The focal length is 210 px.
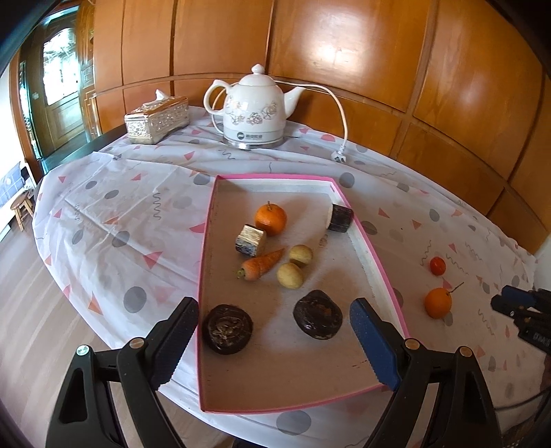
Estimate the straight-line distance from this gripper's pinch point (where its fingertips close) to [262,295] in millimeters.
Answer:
83

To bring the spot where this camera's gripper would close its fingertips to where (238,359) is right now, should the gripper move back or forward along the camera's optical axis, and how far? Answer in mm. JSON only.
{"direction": "forward", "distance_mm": 33}

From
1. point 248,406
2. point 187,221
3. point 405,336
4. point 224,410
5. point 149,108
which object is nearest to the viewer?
point 224,410

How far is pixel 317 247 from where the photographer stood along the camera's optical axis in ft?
0.86

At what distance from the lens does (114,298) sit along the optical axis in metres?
0.18

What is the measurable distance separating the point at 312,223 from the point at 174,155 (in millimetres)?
343

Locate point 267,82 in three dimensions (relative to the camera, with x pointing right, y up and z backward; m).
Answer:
(-0.014, 0.342, -0.368)

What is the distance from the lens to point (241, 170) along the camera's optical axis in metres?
0.37

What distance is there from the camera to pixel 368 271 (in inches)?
9.29

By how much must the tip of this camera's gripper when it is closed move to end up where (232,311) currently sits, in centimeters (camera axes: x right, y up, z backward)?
(-3.5, -2.6, -4.2)

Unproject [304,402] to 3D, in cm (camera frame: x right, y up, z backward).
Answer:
(2.6, -13.8, -14.1)

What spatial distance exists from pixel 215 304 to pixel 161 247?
4.20 inches

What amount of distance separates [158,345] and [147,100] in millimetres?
963

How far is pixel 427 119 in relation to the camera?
357 millimetres

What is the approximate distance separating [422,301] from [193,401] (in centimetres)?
29.5

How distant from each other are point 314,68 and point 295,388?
0.62m

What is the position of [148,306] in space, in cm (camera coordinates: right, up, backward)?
(-13.0, -6.9, -18.6)

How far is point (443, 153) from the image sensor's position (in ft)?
1.27

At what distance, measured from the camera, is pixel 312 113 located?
48.4cm

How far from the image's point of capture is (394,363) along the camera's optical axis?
2.38 inches

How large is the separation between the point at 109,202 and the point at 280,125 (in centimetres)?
39.1

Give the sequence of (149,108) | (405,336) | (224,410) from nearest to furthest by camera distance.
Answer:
1. (224,410)
2. (405,336)
3. (149,108)

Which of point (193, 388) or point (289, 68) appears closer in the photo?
point (193, 388)

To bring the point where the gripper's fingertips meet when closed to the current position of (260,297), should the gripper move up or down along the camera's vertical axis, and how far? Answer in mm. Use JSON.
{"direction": "down", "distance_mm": 23}

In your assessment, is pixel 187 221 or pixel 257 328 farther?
pixel 187 221

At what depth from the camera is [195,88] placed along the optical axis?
1.791 feet

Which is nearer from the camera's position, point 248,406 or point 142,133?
point 248,406
